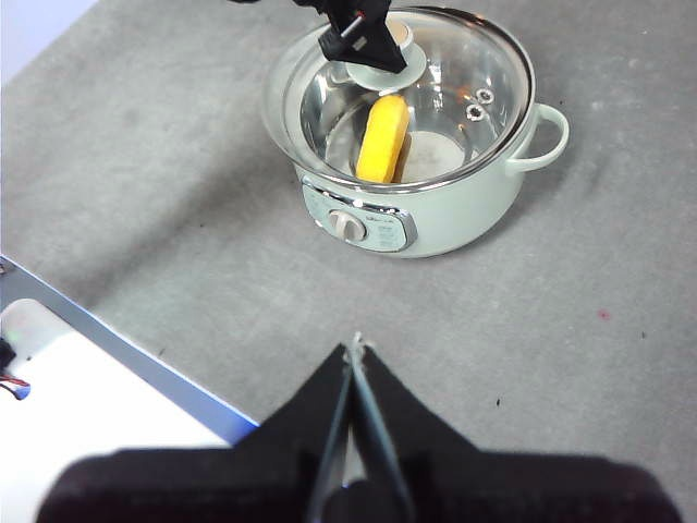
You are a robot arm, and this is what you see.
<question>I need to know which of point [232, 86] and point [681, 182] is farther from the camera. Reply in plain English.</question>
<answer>Out of point [232, 86] and point [681, 182], the one further from the camera is point [232, 86].</answer>
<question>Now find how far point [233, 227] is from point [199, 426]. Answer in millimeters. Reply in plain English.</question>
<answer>Measured in 3D, the distance from point [199, 426] to point [233, 227] is 228 millimeters.</answer>
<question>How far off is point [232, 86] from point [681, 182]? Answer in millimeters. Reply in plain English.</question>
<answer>The distance separating point [681, 182] and point [232, 86] is roughly 573 millimeters.</answer>
